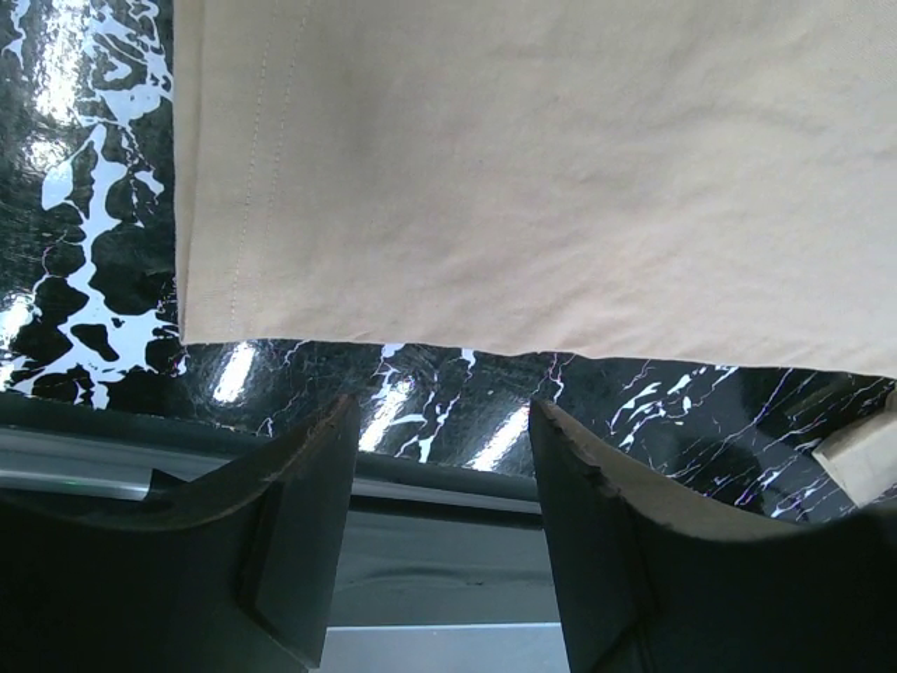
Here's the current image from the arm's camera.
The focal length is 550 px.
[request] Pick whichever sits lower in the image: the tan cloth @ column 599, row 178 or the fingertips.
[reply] the fingertips
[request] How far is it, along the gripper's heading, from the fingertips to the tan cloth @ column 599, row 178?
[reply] 82 millimeters
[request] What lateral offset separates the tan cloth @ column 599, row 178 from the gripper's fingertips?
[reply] right: 52 millimeters
